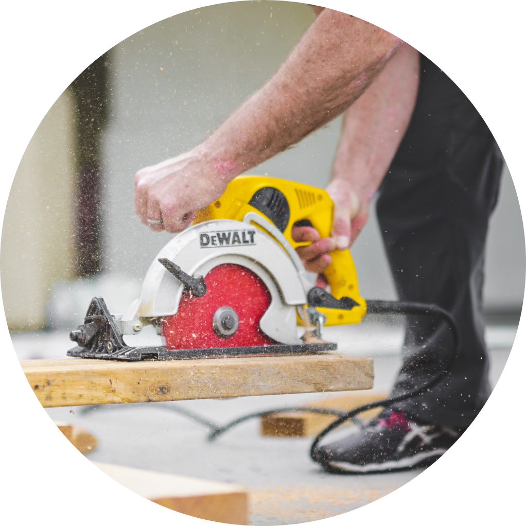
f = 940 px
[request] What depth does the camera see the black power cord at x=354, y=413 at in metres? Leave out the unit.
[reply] 1.282
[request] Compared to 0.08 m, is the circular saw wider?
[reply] Yes.
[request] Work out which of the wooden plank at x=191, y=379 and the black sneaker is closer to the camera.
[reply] wooden plank
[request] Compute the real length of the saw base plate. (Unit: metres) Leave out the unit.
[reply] 0.316
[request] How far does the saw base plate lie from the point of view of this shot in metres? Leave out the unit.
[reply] 1.094
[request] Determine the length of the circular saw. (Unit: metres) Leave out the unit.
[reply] 0.353
